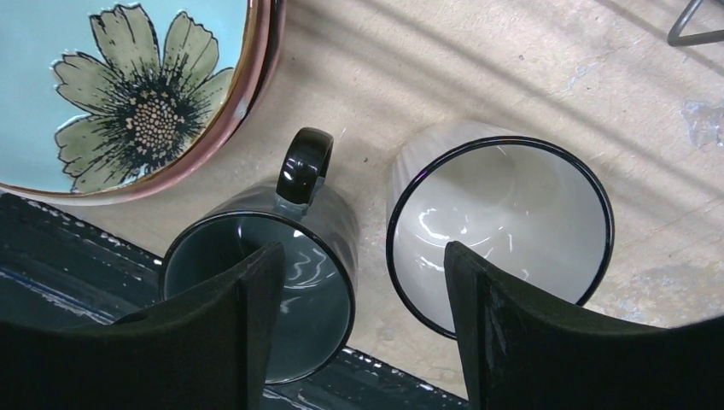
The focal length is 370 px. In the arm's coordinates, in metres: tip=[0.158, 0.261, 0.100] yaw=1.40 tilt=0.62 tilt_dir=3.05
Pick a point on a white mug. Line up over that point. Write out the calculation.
White mug: at (504, 223)
Going straight down, the gripper lands at: (375, 194)
Offset right in the picture ≈ 0.084 m
Offset up in the picture ≈ -0.018 m
Picture right, in the arm's axes = (cos(yaw), sin(yaw)) = (cos(1.40), sin(1.40)) = (0.170, 0.985)
Picture up, in the arm's axes = (-sin(yaw), cos(yaw)) = (-0.985, 0.170)
Move = offset right × picture right + offset up × picture up = 0.084 × (0.170, 0.985) + (-0.018) × (-0.985, 0.170) = (0.032, 0.080) m
Goal = tip + move = (0.158, 0.261) + (0.032, 0.080) = (0.190, 0.341) m
Length of the move = √(0.032² + 0.080²) = 0.086 m
Lined up to begin with (within 0.02 m)? 0.086 ≥ 0.02, so no
